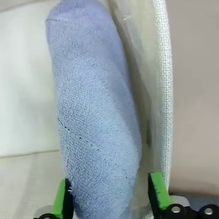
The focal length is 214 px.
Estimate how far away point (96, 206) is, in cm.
12.7
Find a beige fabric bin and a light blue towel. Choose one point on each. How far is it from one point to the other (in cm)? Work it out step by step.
Beige fabric bin: pixel (159, 88), depth ≈ 12.6 cm
Light blue towel: pixel (91, 112), depth ≈ 15.0 cm
Difference in the image plane ≈ 4.4 cm
Depth difference = 15.0 − 12.6 = 2.4 cm
Total distance = √(difference in the image plane² + depth difference²) = √(4.4² + 2.4²) = 5.0 cm
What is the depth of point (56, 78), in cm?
16.8
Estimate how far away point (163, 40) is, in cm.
10.8
